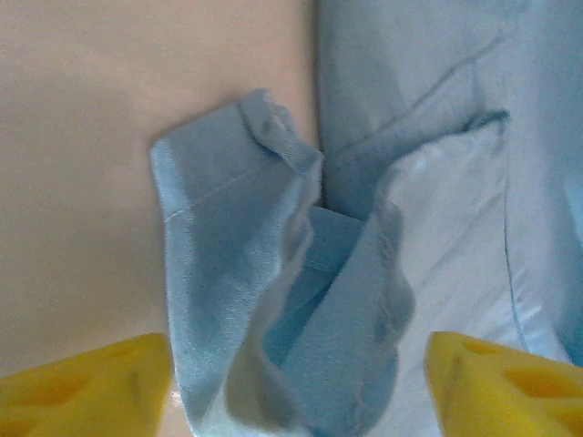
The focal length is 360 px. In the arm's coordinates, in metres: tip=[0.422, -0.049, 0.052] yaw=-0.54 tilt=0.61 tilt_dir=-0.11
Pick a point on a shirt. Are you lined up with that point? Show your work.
Shirt: pixel (274, 274)
Spot straight below the gripper: (261, 318)
Error right in the image ≈ 0.007 m
Error up in the image ≈ 0.012 m
Image right, in the arm's axes = (cos(yaw), sin(yaw)) = (cos(-0.54), sin(-0.54)) = (0.858, -0.514)
Image up, in the arm's axes = (-sin(yaw), cos(yaw)) = (0.514, 0.858)
Move = error right × image right + error up × image up = 0.007 × (0.858, -0.514) + 0.012 × (0.514, 0.858) = (0.012, 0.007) m
Target = tip + move = (0.422, -0.049) + (0.012, 0.007) = (0.434, -0.042) m
Distance to move = √(0.012² + 0.007²) = 0.014 m
Lined up (within 0.02 m)? 0.014 < 0.02, so yes
